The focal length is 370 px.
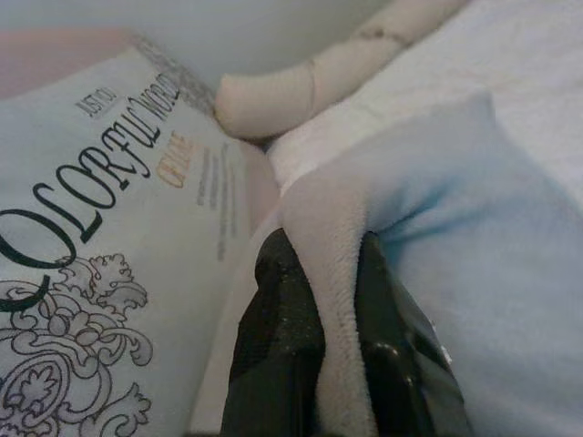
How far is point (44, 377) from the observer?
0.209 meters

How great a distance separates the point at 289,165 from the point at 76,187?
54.8 centimetres

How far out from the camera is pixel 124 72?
668 millimetres

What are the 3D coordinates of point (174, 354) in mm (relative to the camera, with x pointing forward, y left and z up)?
(291, 92, -104)

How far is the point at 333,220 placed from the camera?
0.076 meters

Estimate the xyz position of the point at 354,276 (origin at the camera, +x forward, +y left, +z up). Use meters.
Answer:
(0.068, -0.011, -0.010)

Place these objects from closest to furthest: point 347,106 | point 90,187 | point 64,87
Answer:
1. point 90,187
2. point 64,87
3. point 347,106

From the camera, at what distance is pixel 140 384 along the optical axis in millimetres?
250

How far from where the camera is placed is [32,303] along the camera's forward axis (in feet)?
0.766

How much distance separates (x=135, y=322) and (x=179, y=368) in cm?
4.8

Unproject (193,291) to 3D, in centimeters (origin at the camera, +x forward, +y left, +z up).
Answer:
(36.3, 9.6, -6.9)

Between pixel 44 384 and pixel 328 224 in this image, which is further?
pixel 44 384

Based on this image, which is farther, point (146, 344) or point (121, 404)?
point (146, 344)

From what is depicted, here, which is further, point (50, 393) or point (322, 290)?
point (50, 393)

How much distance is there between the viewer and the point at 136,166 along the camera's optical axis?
45.3 cm

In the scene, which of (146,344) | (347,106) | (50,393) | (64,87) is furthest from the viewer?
(347,106)

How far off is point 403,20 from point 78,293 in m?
0.989

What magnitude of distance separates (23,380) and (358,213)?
0.713ft

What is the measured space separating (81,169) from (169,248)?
0.378 feet

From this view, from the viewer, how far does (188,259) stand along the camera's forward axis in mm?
395

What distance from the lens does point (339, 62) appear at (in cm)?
96.0

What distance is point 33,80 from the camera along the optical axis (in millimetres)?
432

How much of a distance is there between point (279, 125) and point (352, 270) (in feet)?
3.122
